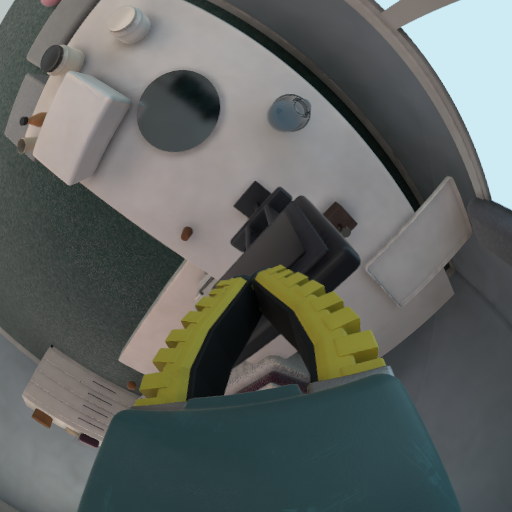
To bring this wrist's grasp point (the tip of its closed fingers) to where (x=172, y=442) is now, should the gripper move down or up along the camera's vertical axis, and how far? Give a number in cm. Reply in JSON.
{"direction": "down", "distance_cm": 1.8}

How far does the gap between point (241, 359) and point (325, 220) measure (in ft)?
0.624

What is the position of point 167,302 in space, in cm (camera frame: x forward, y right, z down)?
(160.0, -65.0, 34.1)

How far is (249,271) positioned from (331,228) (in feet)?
0.415

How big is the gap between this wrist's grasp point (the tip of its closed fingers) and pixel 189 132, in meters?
0.629

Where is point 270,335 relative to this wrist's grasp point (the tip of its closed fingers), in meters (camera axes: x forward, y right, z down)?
(0.100, 0.015, 0.062)

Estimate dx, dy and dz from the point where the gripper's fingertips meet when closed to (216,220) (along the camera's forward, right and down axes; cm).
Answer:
(61.0, -13.0, -13.9)

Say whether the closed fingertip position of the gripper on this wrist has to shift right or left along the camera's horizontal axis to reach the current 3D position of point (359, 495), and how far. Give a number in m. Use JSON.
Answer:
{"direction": "right", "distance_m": 0.015}

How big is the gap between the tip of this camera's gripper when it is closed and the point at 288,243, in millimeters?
137

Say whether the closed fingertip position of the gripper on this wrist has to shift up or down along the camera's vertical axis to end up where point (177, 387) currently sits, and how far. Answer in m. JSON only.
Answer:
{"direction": "down", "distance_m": 0.021}

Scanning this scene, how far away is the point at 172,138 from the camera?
1.968 ft

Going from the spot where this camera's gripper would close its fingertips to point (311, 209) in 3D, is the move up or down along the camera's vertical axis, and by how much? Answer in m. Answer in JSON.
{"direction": "up", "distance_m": 0.084}

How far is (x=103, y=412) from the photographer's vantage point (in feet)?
7.107

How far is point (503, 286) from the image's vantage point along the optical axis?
941mm

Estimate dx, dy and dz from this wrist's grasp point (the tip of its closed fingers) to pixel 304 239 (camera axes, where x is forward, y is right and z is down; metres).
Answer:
(0.110, 0.052, -0.041)

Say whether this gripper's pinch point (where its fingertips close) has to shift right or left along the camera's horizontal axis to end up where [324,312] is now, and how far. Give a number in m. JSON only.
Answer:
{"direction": "right", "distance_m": 0.025}

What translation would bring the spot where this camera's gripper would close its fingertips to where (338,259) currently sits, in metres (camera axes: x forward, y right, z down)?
(0.060, 0.073, -0.020)

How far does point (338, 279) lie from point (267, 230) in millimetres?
165

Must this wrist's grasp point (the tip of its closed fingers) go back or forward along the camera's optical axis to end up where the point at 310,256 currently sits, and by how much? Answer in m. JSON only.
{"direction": "forward", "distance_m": 0.081}

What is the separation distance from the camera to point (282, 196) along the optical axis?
21.53 inches
